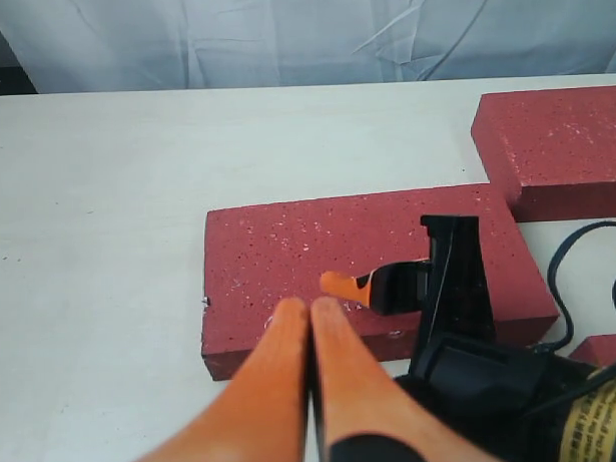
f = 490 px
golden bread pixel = golden bread not visible
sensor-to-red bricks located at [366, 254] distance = 36.5 cm
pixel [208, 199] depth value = 46.9 cm
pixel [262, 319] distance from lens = 33.4 cm
